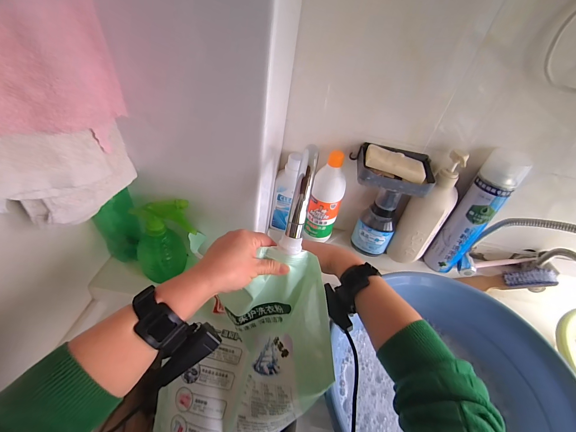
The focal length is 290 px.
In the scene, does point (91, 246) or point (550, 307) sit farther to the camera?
point (550, 307)

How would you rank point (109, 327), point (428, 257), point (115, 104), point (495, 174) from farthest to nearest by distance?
point (428, 257) > point (495, 174) > point (115, 104) > point (109, 327)

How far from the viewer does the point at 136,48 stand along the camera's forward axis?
1.305ft

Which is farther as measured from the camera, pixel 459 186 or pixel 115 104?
pixel 459 186

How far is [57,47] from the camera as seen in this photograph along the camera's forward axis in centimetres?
27.4

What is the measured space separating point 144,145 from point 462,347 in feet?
2.183

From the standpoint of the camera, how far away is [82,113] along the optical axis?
29.4cm

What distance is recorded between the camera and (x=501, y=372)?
1.622 ft

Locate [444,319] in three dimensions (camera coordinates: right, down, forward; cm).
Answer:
(30.0, 19.9, 56.2)

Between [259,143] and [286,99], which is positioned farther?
[286,99]

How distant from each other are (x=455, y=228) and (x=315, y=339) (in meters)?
0.384

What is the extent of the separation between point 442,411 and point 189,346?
25.3 centimetres

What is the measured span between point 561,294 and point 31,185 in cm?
96.6

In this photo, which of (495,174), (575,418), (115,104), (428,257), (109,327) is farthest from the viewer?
(428,257)

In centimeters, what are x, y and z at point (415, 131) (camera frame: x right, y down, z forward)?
(22.9, -15.3, 52.7)

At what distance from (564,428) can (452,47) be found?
56.7cm

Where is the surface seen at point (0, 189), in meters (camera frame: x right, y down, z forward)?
(-0.273, -0.025, 0.279)

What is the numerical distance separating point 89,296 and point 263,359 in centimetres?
34.2

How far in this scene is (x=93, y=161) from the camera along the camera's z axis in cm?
34.4

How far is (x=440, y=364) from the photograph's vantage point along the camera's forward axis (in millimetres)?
302

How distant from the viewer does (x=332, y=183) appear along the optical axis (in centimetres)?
55.8

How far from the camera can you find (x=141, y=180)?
501 millimetres

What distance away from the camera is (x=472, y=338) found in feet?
1.739
